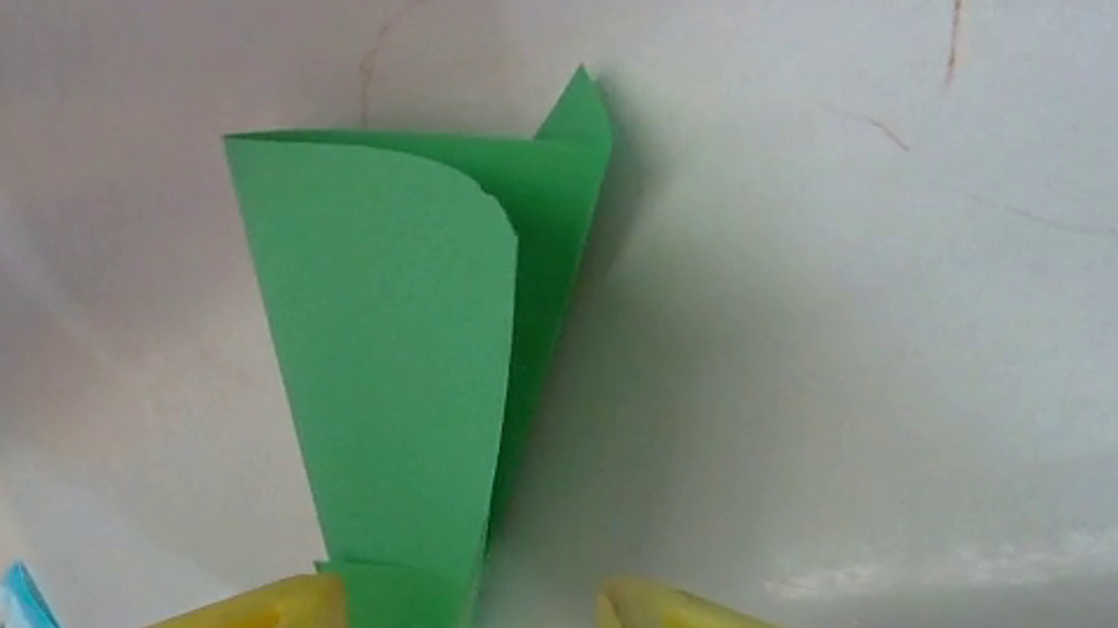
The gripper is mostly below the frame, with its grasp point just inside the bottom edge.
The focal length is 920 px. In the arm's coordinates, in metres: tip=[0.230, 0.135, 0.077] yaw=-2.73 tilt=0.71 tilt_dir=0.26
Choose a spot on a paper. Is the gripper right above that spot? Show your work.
Paper: pixel (418, 255)
Spot straight below the gripper: (754, 390)
Error right in the image ≈ -0.051 m
Error up in the image ≈ 0.016 m
Image right, in the arm's axes = (cos(yaw), sin(yaw)) = (cos(-2.73), sin(-2.73)) = (-0.916, -0.400)
Image up, in the arm's axes = (-sin(yaw), cos(yaw)) = (0.400, -0.916)
Move = error right × image right + error up × image up = -0.051 × (-0.916, -0.400) + 0.016 × (0.400, -0.916) = (0.053, 0.006) m
New position = tip + move = (0.230, 0.135) + (0.053, 0.006) = (0.283, 0.141) m
Length of the move = √(0.053² + 0.006²) = 0.053 m
Lined up (within 0.02 m)? 0.053 ≥ 0.02, so no
